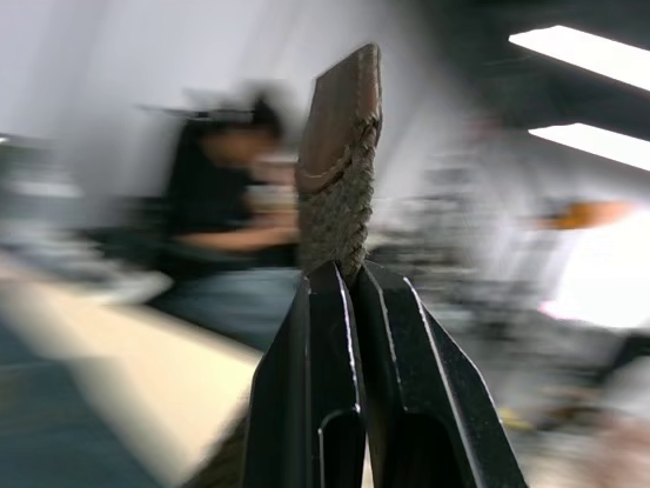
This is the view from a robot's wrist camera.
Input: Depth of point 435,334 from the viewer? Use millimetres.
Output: approx. 73 millimeters
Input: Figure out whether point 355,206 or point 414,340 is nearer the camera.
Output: point 414,340
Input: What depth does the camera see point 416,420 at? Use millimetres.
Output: approx. 60 millimeters
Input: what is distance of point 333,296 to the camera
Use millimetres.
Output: approx. 77 millimeters
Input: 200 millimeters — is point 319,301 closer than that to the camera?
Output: yes
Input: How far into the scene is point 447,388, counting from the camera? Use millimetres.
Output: approx. 64 millimeters
